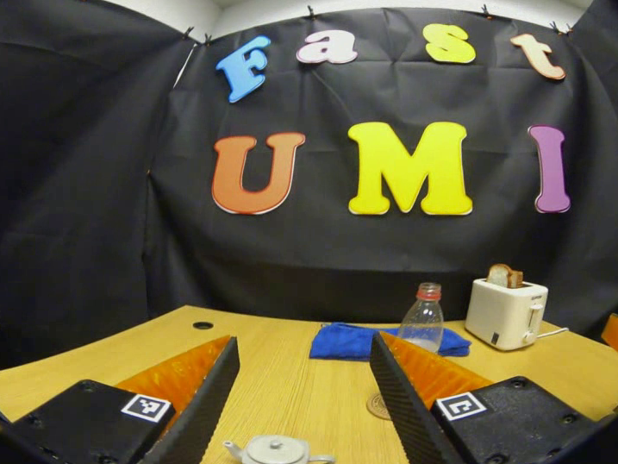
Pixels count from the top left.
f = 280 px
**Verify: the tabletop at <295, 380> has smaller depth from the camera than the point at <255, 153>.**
yes

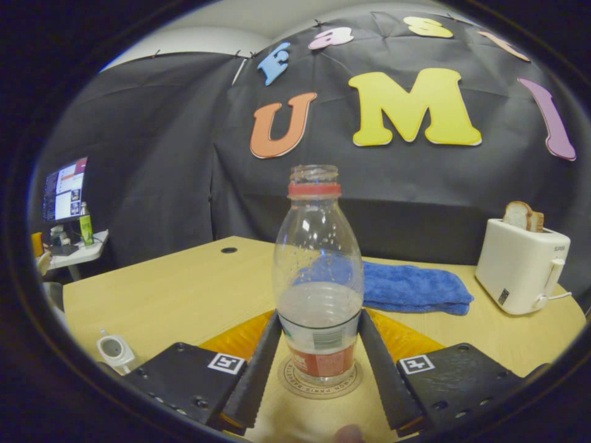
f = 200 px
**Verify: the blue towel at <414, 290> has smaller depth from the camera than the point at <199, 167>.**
yes

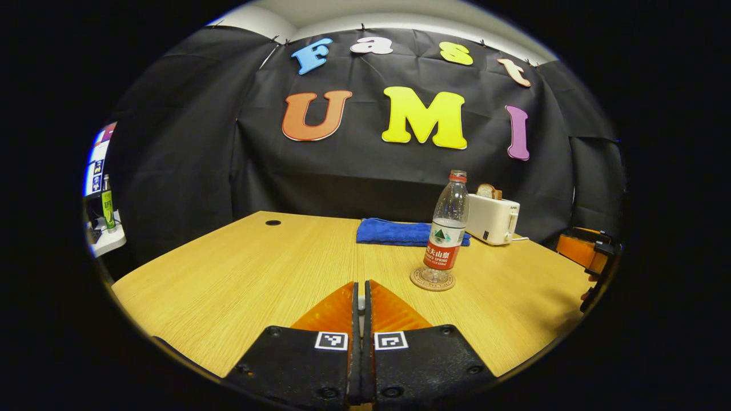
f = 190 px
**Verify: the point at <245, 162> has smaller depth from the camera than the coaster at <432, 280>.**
no

